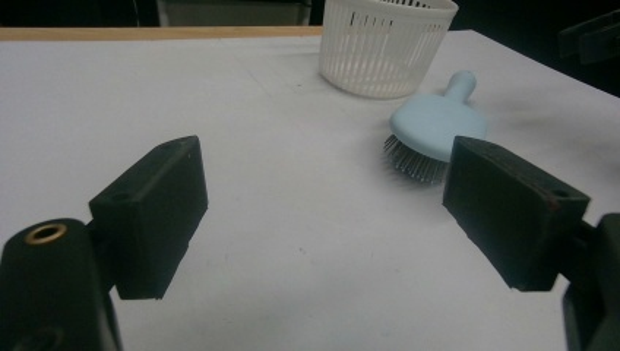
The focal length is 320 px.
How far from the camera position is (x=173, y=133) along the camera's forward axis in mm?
240

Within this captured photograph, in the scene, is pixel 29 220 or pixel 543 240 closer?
pixel 543 240

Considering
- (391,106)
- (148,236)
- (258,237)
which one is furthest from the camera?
(391,106)

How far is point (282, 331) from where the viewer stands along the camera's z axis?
146mm

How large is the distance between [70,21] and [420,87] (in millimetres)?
1524

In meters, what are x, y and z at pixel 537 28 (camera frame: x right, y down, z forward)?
(0.463, -0.301, 0.642)

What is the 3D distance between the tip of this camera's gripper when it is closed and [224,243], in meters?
0.096

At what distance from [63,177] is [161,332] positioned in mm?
120

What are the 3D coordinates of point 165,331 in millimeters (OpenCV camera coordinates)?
(-63, 68, 137)

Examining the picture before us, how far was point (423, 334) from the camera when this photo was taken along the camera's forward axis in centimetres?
15.7

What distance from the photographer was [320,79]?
36.1cm

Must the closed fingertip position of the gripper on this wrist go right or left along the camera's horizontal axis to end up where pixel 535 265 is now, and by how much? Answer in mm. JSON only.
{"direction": "right", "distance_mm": 46}

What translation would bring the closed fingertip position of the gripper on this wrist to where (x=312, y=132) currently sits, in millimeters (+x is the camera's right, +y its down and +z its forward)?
(-3, -33, 169)

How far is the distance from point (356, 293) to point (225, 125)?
0.169 metres

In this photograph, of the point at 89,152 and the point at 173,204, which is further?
the point at 89,152

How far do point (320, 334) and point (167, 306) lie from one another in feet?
0.237

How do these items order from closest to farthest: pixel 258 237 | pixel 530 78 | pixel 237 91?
pixel 258 237
pixel 237 91
pixel 530 78

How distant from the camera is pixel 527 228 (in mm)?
71

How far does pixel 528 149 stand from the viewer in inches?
12.76

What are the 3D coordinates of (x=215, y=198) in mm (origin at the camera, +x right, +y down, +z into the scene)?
(-60, 14, 200)

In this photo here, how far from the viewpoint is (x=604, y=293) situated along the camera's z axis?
0.184 ft

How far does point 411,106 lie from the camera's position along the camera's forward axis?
0.843 feet

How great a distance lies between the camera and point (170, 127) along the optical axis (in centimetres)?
24.6

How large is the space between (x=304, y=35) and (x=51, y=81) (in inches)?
13.34

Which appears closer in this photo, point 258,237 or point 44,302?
point 44,302

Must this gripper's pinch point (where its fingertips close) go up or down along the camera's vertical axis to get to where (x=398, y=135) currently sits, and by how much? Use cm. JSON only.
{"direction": "up", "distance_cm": 2.4}

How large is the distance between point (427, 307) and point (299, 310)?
7.0 centimetres
